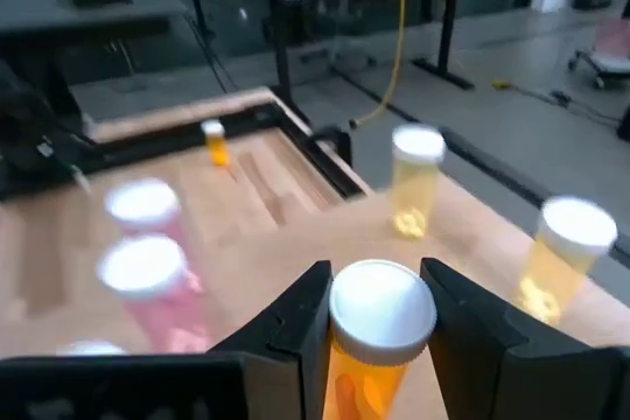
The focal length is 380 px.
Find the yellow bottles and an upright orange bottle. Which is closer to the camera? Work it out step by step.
Yellow bottles: at (415, 181), depth ≈ 20.7 cm
Upright orange bottle: at (371, 350), depth ≈ 8.4 cm
Compare the depths: 8.4 < 20.7
Answer: upright orange bottle
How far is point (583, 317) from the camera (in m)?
0.193
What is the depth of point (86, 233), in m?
0.457
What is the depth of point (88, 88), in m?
3.050
